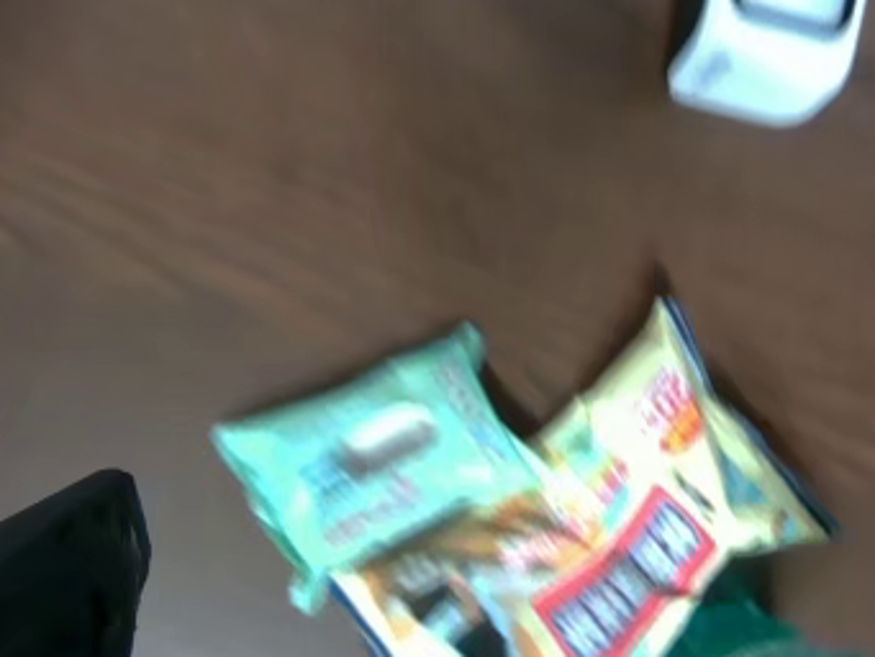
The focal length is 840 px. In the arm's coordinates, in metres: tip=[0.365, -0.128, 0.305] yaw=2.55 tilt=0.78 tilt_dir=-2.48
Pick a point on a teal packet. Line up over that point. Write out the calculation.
Teal packet: at (386, 455)
Spot straight below the gripper: (333, 478)
Offset right in the picture ≈ 0.021 m
Offset up in the picture ≈ 0.010 m
Picture right, in the arm's axes = (cos(yaw), sin(yaw)) = (cos(2.55), sin(2.55)) = (-0.830, 0.558)
Picture up, in the arm's axes = (-sin(yaw), cos(yaw)) = (-0.558, -0.830)
Move = offset right × picture right + offset up × picture up = 0.021 × (-0.830, 0.558) + 0.010 × (-0.558, -0.830) = (-0.023, 0.003) m
New position = tip + move = (0.365, -0.128) + (-0.023, 0.003) = (0.342, -0.125) m
Distance to move = √((-0.023)² + 0.003²) = 0.023 m
Lined up to begin with (within 0.02 m)? 0.023 ≥ 0.02, so no
